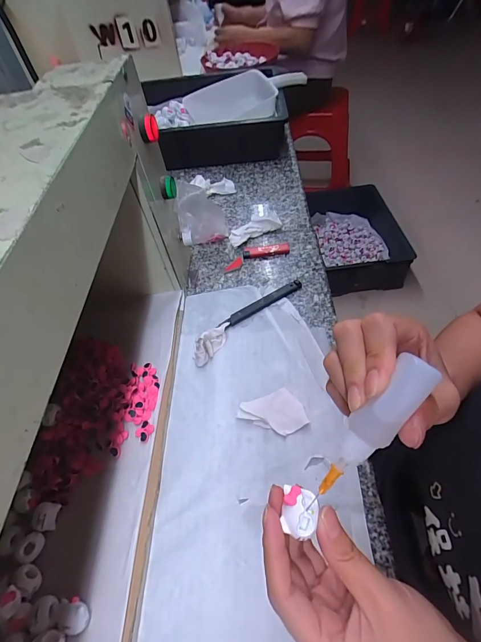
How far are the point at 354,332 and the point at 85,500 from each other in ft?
1.09

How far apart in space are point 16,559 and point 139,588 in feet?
0.39

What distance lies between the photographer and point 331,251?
1.85m

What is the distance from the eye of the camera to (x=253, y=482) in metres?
0.36

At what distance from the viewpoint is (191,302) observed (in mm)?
531

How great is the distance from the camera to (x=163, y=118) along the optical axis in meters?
0.85

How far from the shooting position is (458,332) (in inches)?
14.52

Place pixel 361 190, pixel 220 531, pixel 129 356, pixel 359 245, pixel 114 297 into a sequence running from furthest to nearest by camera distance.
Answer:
pixel 361 190 → pixel 359 245 → pixel 114 297 → pixel 129 356 → pixel 220 531

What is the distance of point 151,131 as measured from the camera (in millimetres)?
399

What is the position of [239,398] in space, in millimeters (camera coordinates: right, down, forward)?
(-1, 94, 417)

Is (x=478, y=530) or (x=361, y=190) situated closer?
(x=478, y=530)

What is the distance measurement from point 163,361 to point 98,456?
5.06 inches

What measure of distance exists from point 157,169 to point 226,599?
0.47 m

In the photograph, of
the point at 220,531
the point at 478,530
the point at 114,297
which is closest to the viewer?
the point at 478,530

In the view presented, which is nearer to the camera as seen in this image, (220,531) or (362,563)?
(362,563)

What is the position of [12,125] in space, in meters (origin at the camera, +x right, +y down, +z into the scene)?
(-0.186, -0.160, 0.284)

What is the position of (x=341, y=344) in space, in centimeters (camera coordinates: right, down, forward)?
(5.7, 1.3, 19.7)

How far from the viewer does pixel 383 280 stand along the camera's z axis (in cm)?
165.2

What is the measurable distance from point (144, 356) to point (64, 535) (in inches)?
8.14

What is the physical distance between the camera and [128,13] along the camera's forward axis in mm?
1019

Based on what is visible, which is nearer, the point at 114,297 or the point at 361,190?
the point at 114,297

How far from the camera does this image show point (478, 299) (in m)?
1.84

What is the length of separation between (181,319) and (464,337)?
1.141 feet
